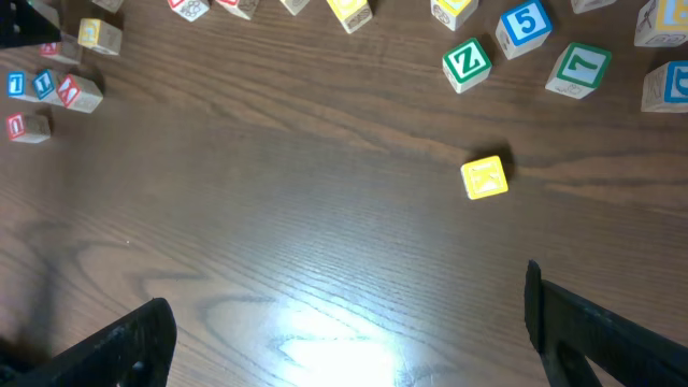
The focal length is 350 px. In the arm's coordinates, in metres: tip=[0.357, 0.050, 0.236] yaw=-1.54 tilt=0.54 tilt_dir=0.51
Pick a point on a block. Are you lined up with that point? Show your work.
Block: at (584, 60)
Spot straight below the gripper: (411, 240)
Offset right in the image: about 0.134 m
Offset up in the image: about 0.144 m
Image right, in the arm's axes = (cos(yaw), sin(yaw)) = (cos(-1.54), sin(-1.54)) = (0.031, -1.000)
Image up, in the arm's axes = (-sin(yaw), cos(yaw)) = (1.000, 0.031)
Move = offset right * image right + offset up * image up = 0.134 * (0.031, -1.000) + 0.144 * (1.000, 0.031) = (0.148, -0.130) m
New position = tip + move = (0.357, 0.050) + (0.148, -0.130) = (0.505, -0.080) m
Length of the move = sqrt(0.148^2 + (-0.130)^2) = 0.197 m
Lined up (within 0.02 m)? 0.197 >= 0.02, so no
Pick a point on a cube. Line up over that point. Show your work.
Cube: at (486, 184)
Spot straight below the gripper: (411, 240)
Offset right in the image: about 0.064 m
Offset up in the image: about 0.050 m
Image right, in the arm's axes = (cos(yaw), sin(yaw)) = (cos(-1.54), sin(-1.54)) = (0.031, -1.000)
Image up, in the arm's axes = (-sin(yaw), cos(yaw)) = (1.000, 0.031)
Move = offset right * image right + offset up * image up = 0.064 * (0.031, -1.000) + 0.050 * (1.000, 0.031) = (0.052, -0.062) m
New position = tip + move = (0.357, 0.050) + (0.052, -0.062) = (0.409, -0.012) m
Length of the move = sqrt(0.052^2 + (-0.062)^2) = 0.081 m
Lined up before moving (within 0.02 m)? 0.081 >= 0.02, so no
